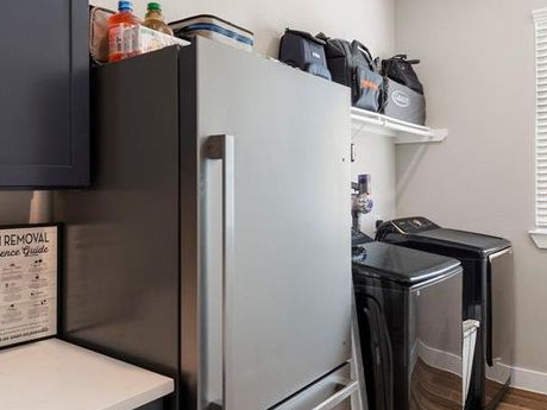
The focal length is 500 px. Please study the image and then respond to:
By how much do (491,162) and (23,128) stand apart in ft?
9.21

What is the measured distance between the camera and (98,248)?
140 centimetres

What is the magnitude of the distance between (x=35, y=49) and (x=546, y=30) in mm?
2910

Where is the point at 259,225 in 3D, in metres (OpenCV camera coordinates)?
(-0.03, 0.05, 1.30)

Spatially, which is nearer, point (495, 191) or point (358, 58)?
point (358, 58)

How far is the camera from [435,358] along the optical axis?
6.73 feet

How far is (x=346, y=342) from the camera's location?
171 cm

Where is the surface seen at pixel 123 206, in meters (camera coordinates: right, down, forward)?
(-0.39, 0.00, 1.32)

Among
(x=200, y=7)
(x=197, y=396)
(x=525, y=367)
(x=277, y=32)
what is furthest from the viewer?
(x=525, y=367)

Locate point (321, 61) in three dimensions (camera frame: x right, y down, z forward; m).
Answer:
(0.23, -0.69, 2.38)

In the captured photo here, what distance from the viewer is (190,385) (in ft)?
3.85

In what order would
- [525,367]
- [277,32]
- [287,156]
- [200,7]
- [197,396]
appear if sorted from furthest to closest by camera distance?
[525,367], [277,32], [200,7], [287,156], [197,396]

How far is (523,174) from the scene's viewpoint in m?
3.07

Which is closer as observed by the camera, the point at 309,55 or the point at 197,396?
the point at 197,396

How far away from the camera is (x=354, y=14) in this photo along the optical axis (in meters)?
3.11

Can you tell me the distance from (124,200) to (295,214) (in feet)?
1.53

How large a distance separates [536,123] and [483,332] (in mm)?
1311

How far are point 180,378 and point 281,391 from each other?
1.08ft

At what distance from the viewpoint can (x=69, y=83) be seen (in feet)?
4.32

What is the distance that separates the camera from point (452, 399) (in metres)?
2.20

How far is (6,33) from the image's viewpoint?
3.85 feet

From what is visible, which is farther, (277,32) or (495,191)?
(495,191)

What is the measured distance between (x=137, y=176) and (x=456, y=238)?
215 centimetres
